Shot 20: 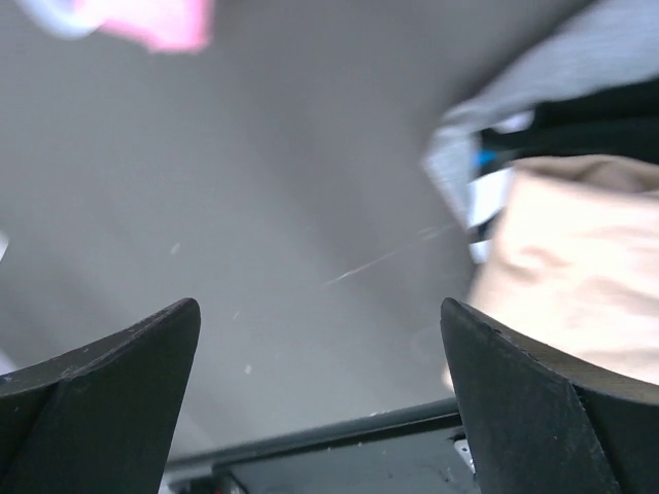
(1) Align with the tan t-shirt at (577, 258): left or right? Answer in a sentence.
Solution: The answer is right.
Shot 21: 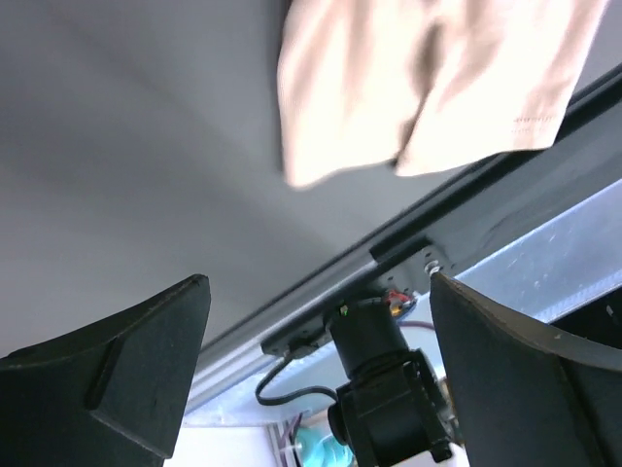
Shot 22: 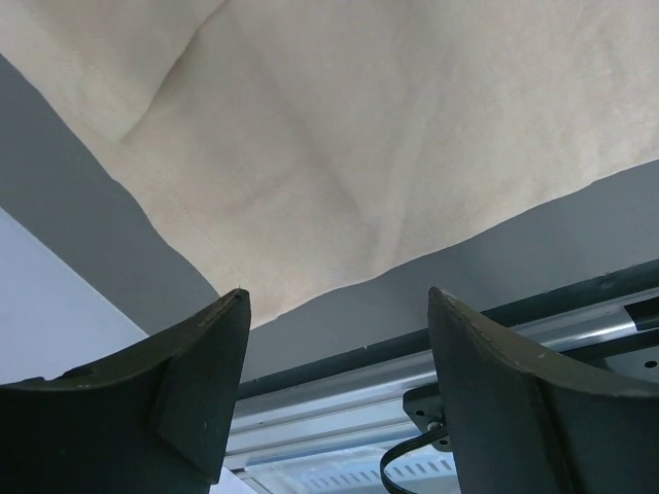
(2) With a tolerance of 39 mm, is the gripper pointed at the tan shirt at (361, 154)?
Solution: Yes
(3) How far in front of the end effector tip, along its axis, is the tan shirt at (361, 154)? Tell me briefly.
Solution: Around 71 mm forward.
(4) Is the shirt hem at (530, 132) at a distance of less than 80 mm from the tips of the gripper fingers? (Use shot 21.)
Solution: No
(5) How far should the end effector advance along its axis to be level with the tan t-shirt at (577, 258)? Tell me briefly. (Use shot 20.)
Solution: Roughly 61 mm ahead of the tips.
